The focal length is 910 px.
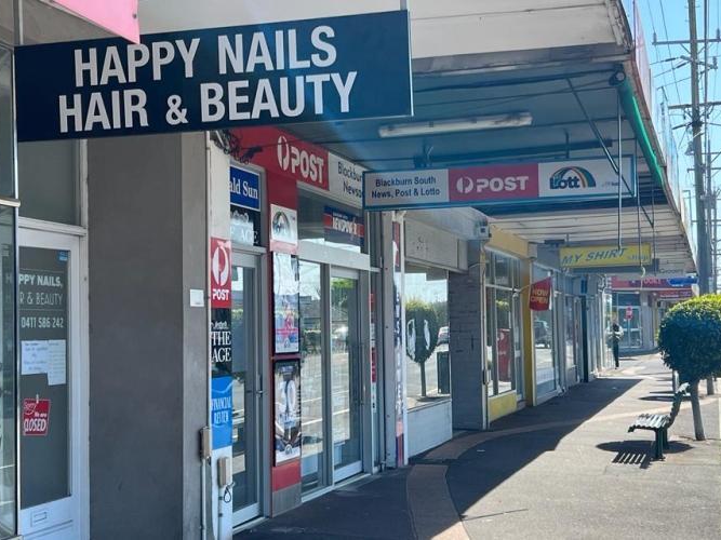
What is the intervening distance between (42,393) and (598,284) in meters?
27.2

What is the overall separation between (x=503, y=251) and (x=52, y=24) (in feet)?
41.1

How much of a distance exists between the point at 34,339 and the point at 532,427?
10.7 meters

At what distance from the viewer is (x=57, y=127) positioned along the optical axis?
522 centimetres

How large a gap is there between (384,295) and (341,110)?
625 centimetres

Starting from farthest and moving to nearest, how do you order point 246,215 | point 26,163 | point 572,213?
point 572,213 → point 246,215 → point 26,163

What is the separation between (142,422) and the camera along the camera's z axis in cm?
673

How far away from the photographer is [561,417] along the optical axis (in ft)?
55.5

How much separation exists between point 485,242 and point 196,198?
9365 mm

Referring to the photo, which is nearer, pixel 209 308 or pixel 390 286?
pixel 209 308

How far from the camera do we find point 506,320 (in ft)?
59.2

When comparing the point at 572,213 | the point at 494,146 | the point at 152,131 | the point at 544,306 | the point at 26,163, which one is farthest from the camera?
the point at 544,306

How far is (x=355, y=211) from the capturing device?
10.7 metres

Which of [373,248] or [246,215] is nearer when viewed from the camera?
[246,215]

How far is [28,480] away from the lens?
6.22 m

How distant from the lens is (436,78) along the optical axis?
7.24 meters

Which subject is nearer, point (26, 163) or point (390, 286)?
point (26, 163)

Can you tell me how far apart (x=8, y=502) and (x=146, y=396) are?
161 cm

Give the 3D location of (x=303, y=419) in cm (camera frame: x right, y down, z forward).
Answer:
(-58, 152, 928)

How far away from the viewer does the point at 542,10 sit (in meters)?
6.37

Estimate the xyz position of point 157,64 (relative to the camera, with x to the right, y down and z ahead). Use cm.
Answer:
(-115, -116, 515)

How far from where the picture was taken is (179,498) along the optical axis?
21.8 ft

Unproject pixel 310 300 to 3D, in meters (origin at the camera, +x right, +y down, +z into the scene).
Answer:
(-0.52, 0.32, 9.47)
